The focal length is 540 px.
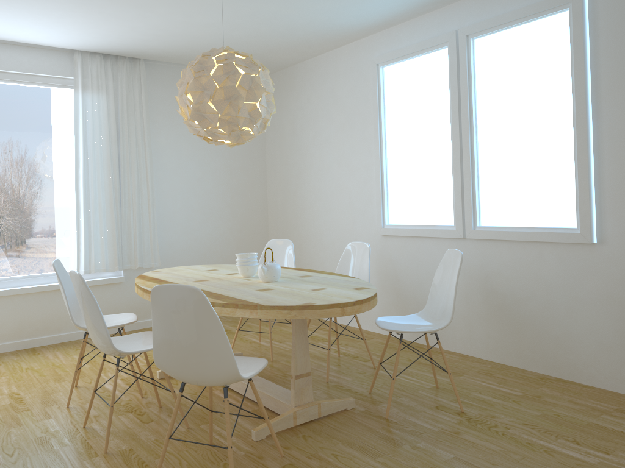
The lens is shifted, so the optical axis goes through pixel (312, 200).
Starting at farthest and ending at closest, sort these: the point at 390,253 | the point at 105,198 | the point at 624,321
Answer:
1. the point at 105,198
2. the point at 390,253
3. the point at 624,321

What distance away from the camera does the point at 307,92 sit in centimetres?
567

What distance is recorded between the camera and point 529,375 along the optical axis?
3.63 m

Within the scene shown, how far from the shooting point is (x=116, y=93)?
529cm

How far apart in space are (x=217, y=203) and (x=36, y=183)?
180 centimetres

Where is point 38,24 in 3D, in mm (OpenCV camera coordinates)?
(-2178, -1398, 4288)

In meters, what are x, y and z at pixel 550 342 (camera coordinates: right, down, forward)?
(1.58, 0.95, 3.59)

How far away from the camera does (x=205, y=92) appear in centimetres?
320

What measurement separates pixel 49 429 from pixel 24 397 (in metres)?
0.70

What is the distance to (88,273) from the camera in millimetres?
5029

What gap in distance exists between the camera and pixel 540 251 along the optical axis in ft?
11.9

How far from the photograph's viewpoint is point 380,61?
15.5 ft

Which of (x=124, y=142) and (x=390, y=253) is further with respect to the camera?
(x=124, y=142)

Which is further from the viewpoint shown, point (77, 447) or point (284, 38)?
point (284, 38)

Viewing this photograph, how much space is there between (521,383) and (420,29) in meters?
2.78

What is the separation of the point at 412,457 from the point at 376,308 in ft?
7.89

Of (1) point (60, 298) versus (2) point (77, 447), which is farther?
(1) point (60, 298)

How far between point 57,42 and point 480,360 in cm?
441

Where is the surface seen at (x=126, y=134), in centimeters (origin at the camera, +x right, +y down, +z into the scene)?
(-183, -64, 530)

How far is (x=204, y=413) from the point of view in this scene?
10.4 feet

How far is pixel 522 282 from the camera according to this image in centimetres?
374

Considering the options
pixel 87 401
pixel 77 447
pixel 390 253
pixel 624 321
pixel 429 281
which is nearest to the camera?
pixel 77 447

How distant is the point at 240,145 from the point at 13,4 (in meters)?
2.75
